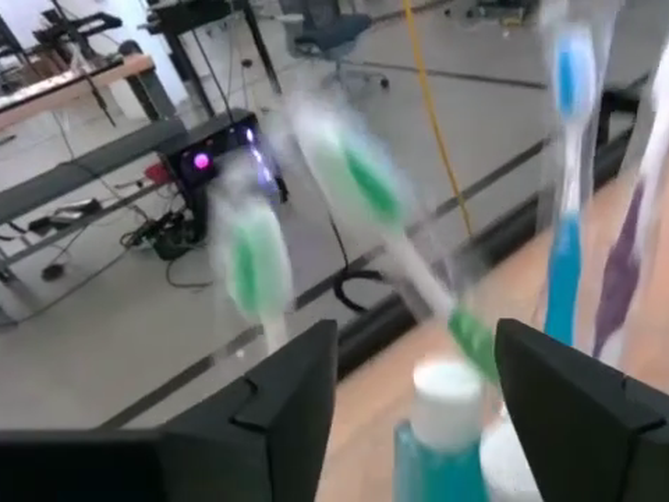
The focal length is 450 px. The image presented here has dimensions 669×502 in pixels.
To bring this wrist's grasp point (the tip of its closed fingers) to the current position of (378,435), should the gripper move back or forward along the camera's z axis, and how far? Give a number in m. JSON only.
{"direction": "forward", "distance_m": 0.126}

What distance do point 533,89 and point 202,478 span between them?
2.94m

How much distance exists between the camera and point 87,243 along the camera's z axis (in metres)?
2.73

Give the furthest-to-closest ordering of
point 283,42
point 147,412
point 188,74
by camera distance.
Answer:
point 283,42, point 188,74, point 147,412

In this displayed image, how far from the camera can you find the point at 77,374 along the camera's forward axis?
180.6 centimetres

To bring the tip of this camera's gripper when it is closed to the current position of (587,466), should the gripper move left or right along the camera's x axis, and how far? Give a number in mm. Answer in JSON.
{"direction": "right", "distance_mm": 19}

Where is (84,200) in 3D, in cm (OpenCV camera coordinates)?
(-129.7, -26.5, 246.2)

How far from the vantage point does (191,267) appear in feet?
7.11

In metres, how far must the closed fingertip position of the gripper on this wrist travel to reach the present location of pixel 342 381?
0.17

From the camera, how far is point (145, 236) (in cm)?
245.1

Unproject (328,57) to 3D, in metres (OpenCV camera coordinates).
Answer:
(-0.038, -1.346, 3.169)

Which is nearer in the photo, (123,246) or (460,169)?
(460,169)

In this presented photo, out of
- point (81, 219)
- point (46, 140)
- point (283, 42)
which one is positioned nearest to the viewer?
point (81, 219)

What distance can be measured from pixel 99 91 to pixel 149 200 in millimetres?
588

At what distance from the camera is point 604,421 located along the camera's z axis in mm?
61

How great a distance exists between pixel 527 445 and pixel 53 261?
3.05 metres

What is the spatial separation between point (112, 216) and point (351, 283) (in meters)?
1.92

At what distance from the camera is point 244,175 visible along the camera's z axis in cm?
226.4

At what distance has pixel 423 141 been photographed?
8.136 ft

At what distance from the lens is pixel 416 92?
3107mm

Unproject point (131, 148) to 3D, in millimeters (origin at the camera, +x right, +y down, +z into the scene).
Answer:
(-918, -467, 2139)

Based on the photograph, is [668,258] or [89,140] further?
[89,140]

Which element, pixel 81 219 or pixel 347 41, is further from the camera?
pixel 347 41

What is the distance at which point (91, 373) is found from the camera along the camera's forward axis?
1.78m

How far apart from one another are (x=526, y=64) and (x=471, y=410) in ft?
10.75

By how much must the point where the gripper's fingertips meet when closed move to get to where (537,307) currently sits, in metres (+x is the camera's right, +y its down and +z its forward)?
(0.105, 0.014, 0.159)

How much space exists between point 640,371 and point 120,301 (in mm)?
2230
